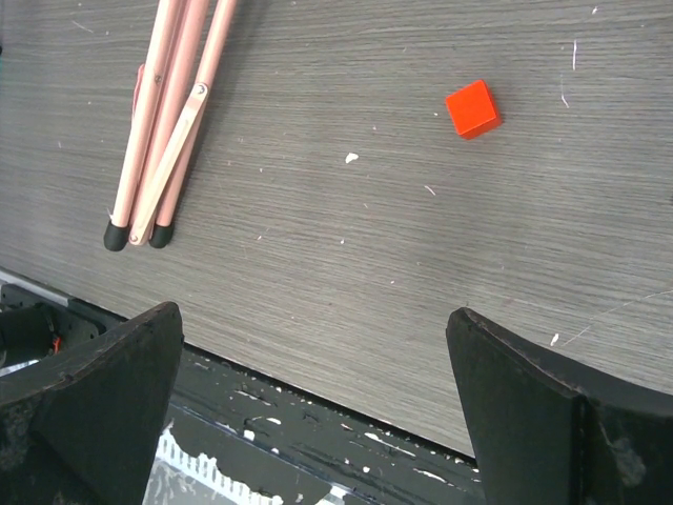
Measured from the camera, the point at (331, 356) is 361 mm away.
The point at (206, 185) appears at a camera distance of 407 mm.
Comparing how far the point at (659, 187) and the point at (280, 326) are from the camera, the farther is the point at (280, 326).
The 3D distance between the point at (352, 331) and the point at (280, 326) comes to 68 mm.
